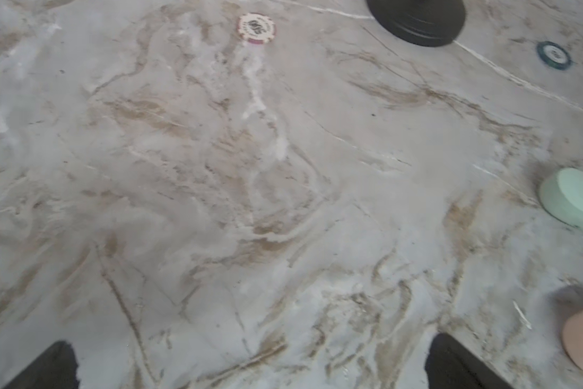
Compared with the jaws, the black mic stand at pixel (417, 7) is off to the right.
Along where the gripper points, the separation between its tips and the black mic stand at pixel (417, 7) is 0.36 meters.
